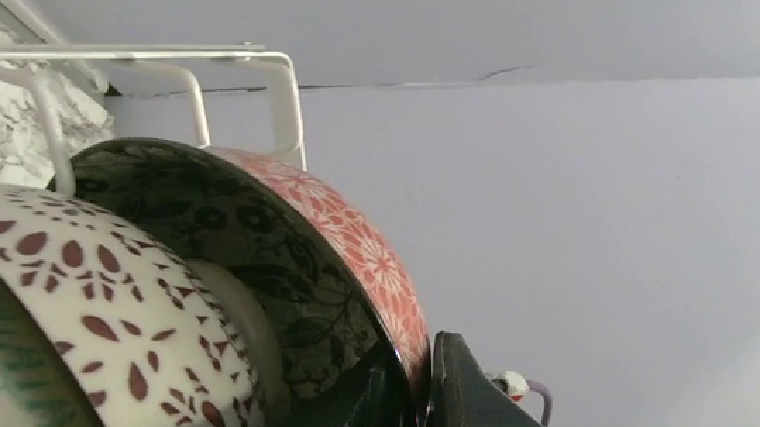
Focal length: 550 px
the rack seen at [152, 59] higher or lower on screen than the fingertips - higher
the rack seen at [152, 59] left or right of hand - left
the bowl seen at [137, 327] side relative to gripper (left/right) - left
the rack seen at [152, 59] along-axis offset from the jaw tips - 6.9 cm
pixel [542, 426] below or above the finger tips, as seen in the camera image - below
